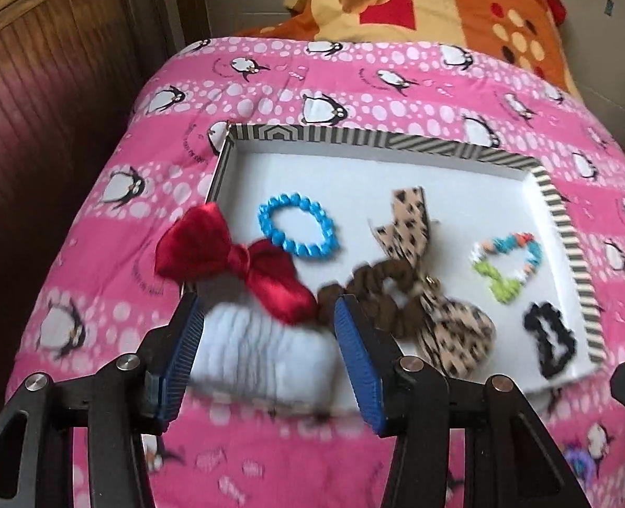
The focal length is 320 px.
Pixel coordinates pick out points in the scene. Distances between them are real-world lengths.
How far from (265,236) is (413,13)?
419mm

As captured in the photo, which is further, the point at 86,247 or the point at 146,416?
the point at 86,247

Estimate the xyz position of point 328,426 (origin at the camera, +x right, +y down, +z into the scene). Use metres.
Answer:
(0.013, 0.111, 0.187)

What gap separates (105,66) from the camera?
1.216 feet

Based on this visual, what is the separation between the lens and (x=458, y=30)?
1.239 feet

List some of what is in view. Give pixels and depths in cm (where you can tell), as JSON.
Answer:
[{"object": "pink penguin blanket", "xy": [324, 486], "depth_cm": 16.6}, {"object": "multicoloured bracelet", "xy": [508, 266]}, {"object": "blue bead bracelet", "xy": [297, 224]}, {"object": "red bow", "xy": [241, 266], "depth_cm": 19.9}, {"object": "black scrunchie", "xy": [549, 339]}]

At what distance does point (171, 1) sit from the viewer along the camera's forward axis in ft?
1.489

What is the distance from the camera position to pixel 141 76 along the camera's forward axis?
478mm

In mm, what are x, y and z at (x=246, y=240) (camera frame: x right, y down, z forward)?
(-52, -11, 249)

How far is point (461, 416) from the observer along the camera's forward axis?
7.1 cm

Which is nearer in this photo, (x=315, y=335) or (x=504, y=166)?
(x=315, y=335)

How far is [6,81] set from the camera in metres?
0.194

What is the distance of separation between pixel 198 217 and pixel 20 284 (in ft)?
1.026

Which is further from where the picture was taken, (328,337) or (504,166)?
(504,166)

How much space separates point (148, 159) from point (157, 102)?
0.316 ft

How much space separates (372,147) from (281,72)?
17.4cm

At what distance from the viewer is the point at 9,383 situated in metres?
0.163

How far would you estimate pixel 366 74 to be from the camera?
362 mm
